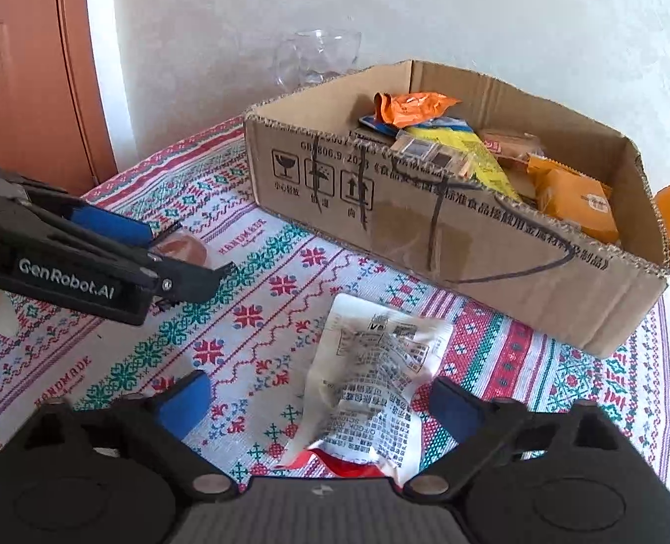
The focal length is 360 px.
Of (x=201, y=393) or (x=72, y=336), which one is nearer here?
(x=201, y=393)

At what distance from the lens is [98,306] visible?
98mm

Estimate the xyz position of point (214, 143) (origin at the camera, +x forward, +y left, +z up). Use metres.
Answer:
(0.330, 0.115, 0.126)

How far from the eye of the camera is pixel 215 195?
254 millimetres

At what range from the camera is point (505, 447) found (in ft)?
0.209

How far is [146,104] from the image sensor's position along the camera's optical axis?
0.696 metres

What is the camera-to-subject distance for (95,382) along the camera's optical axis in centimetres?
13.7

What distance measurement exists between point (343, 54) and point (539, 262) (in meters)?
0.336

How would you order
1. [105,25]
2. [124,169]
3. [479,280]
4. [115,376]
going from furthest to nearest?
1. [124,169]
2. [105,25]
3. [479,280]
4. [115,376]

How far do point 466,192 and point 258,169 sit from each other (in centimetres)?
12.7

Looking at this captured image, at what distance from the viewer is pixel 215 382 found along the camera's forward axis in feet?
0.474

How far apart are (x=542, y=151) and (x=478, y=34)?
16.9 centimetres

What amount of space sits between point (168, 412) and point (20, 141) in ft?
2.751

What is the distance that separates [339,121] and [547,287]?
214mm

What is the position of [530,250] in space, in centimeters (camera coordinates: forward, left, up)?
(14.7, -8.6, 1.0)

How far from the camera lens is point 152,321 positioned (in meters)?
0.166

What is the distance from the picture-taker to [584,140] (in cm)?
28.3

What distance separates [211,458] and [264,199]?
161 mm

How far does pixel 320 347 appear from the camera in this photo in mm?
156

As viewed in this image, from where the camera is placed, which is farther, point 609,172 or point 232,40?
point 232,40

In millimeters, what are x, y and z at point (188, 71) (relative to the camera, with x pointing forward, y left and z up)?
(576, 266, 378)

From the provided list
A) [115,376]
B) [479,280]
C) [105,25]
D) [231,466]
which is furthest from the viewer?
[105,25]

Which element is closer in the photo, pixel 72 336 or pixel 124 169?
pixel 72 336
